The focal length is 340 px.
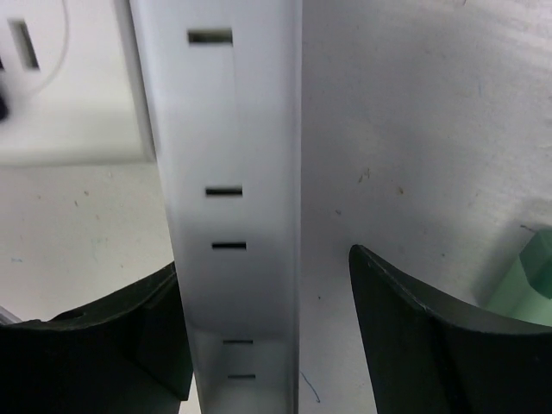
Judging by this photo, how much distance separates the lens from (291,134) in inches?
2.70

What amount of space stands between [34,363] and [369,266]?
96mm

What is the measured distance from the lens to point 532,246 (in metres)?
0.114

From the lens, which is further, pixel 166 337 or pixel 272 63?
pixel 166 337

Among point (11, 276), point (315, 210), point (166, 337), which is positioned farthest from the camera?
point (11, 276)

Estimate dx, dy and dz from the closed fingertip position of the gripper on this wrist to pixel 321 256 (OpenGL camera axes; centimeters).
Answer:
(1.9, -0.3, -1.0)

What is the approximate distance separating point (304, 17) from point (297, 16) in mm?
70

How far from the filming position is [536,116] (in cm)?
10.6

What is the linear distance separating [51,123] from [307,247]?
4.59 inches

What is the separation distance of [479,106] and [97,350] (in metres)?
0.126

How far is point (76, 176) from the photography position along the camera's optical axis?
20.7cm

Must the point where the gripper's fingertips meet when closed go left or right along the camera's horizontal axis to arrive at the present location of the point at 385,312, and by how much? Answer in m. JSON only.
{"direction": "right", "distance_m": 0.032}

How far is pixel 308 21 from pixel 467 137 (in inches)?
2.74

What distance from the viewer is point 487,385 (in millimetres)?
56

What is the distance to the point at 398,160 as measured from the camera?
12.8 cm

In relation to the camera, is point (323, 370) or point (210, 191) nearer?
point (210, 191)

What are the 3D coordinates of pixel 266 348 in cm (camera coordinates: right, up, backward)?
(-0.4, -3.6, -9.0)

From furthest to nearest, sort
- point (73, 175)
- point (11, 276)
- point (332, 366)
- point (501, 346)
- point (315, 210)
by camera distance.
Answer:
point (11, 276) > point (73, 175) > point (332, 366) > point (315, 210) > point (501, 346)

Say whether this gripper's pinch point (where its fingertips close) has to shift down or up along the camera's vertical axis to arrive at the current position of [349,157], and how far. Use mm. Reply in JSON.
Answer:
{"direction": "up", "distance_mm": 40}

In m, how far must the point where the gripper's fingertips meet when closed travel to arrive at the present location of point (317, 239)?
0.019

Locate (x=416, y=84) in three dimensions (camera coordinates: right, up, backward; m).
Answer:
(0.046, 0.044, -0.116)

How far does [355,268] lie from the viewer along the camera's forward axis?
13.9 centimetres

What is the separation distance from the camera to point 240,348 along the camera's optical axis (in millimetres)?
90

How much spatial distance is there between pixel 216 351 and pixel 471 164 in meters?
0.104

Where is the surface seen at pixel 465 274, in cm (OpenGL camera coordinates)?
(7.3, -2.5, -13.5)

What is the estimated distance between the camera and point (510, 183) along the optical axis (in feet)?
0.382
